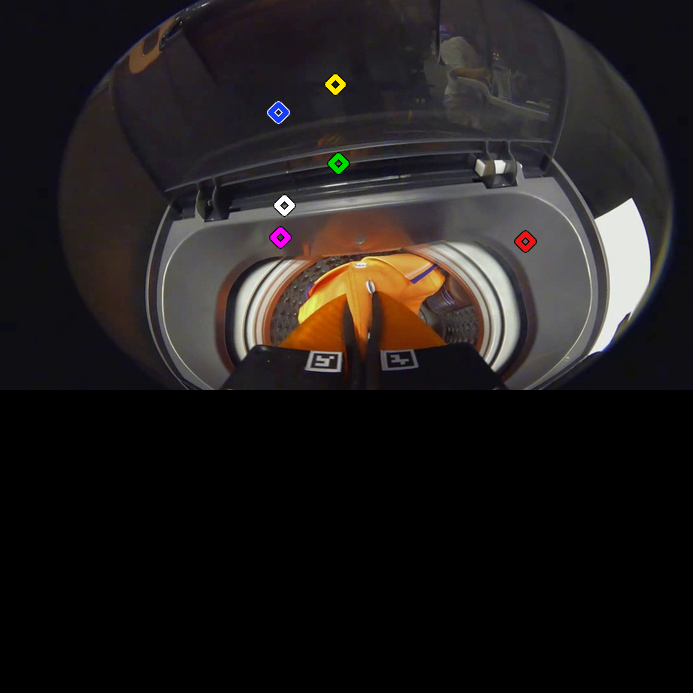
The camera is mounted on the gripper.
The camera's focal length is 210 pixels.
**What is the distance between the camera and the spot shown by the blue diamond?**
About 11.4cm

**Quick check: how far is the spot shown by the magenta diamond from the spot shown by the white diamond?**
About 3.1cm

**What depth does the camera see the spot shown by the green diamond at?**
About 14.0cm

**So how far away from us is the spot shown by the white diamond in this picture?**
About 14.4cm

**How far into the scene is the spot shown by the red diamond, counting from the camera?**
About 13.1cm

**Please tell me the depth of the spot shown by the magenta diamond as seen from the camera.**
About 15.3cm

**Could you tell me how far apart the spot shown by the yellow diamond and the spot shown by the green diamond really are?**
About 6.0cm

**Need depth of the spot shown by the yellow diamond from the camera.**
About 10.4cm

